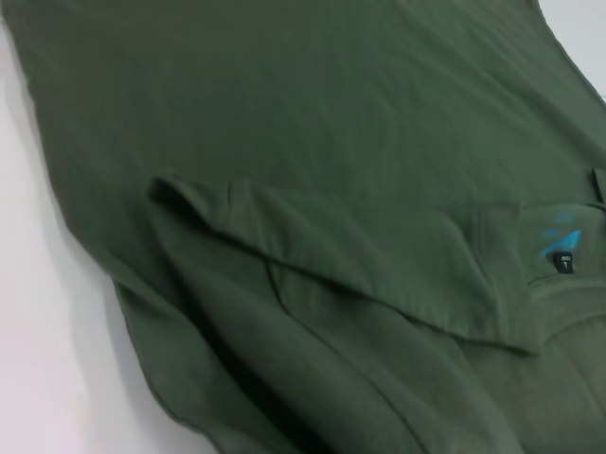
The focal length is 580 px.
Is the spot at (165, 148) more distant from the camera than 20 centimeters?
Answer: yes
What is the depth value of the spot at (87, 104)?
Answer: 26.2 centimeters
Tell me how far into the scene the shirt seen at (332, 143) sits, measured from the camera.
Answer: 32.6 centimeters
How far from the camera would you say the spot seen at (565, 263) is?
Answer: 36.1 centimeters
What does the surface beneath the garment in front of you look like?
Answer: It is a plain, smooth white surface.
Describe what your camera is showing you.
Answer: A dark green collared shirt lies loosely spread on a white surface, with a small black tag and a blue print inside its neck.
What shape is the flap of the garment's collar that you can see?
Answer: It is a long, flat band that comes to a pointed corner.
